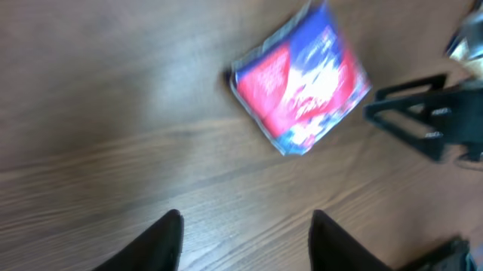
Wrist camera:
### Along the gripper's pointing direction, would the snack packet lie beyond a 30cm advance? Reply YES or NO.
NO

### sideways + vertical offset from gripper axis to the snack packet
right: 5.9cm / up: 1.0cm

